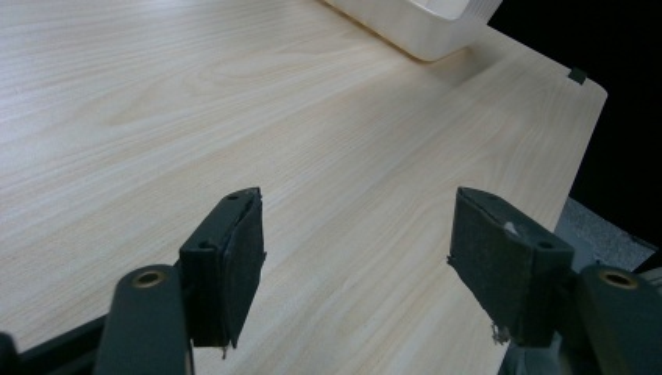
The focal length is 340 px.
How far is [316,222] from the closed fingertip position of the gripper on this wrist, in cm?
8.2

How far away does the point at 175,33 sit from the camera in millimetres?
283

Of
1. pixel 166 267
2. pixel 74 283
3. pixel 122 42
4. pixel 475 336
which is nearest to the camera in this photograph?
pixel 166 267

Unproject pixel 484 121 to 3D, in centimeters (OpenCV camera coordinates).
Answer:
(14.3, -6.2, 31.4)

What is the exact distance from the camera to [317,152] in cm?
23.1

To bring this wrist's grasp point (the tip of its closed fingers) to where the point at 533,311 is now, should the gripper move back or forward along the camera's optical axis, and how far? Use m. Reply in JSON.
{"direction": "back", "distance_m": 0.043}

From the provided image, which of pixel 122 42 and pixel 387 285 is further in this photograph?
pixel 122 42

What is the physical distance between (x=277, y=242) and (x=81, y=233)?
90mm

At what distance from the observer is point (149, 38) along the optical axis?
26.9 cm

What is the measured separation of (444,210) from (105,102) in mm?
229

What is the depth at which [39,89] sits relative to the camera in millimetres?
207

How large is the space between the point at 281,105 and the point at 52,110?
14.0 centimetres

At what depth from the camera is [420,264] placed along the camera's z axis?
192mm

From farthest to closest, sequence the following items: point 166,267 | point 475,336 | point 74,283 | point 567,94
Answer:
point 567,94 → point 475,336 → point 74,283 → point 166,267

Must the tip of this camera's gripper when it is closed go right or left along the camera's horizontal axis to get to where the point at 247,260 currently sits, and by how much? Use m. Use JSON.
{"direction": "left", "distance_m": 0.031}

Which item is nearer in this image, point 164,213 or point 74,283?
point 74,283

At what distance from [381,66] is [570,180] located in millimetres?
197

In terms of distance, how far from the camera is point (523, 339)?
73 mm

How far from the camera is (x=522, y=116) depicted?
337 millimetres

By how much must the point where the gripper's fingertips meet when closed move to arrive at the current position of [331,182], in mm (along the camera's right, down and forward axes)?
(-9, -11, 103)

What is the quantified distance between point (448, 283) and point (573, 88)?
37.2 cm

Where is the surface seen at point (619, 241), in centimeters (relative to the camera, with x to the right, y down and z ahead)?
(92.2, 17.2, 107.6)

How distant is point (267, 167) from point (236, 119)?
0.048 meters

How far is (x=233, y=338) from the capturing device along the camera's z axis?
2.96 inches

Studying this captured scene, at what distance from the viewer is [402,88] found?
12.43 inches

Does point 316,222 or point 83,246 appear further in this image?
point 316,222

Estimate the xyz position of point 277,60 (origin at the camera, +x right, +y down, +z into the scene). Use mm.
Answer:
(-47, -111, 295)
